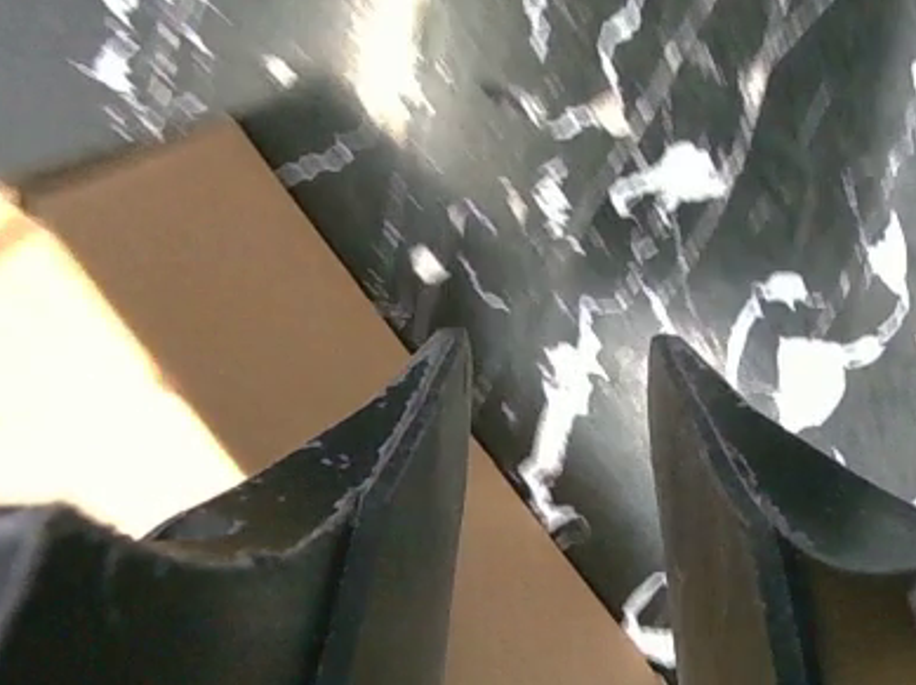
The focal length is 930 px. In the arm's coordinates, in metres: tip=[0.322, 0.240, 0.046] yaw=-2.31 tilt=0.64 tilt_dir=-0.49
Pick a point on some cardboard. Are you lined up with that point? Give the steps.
Cardboard: at (116, 335)
Spot straight below the gripper: (593, 282)
Offset right in the image ≈ -0.063 m
Offset up in the image ≈ 0.008 m (as if seen from straight overhead; perspective puts the point's pixel below the landing spot)
Image right, in the arm's axes = (cos(yaw), sin(yaw)) = (cos(-2.31), sin(-2.31)) = (-0.674, -0.739)
Image up, in the arm's axes = (-sin(yaw), cos(yaw)) = (0.739, -0.674)
Move = offset right × image right + offset up × image up = -0.063 × (-0.674, -0.739) + 0.008 × (0.739, -0.674) = (0.048, 0.041) m
Target = tip + move = (0.322, 0.240) + (0.048, 0.041) = (0.370, 0.281) m
Distance to move = √(0.048² + 0.041²) = 0.063 m
Lined up (within 0.02 m)? 0.063 ≥ 0.02, so no
